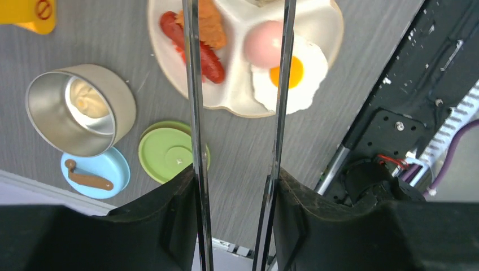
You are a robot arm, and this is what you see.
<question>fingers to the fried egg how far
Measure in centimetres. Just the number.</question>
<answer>17.5</answer>
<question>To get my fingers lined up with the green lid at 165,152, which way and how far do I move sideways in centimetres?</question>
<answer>11.2 left</answer>
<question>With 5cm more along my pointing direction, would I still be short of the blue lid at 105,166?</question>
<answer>Yep.</answer>
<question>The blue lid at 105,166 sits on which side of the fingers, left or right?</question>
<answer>left</answer>
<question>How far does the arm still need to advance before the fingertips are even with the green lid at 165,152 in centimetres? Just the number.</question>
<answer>14.1</answer>
